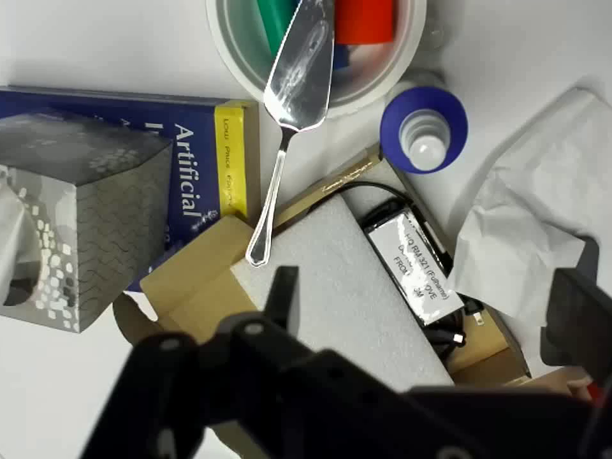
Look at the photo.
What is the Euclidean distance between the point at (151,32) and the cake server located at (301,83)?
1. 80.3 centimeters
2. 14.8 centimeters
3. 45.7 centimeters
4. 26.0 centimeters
2
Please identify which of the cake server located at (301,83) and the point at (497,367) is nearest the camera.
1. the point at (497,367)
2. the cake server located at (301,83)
2
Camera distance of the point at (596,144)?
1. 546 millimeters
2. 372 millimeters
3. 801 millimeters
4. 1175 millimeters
2
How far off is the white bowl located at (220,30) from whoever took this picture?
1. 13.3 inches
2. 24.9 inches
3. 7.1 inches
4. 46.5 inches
1
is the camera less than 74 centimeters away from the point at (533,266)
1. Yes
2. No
1
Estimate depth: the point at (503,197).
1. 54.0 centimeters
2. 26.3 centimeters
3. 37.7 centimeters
3
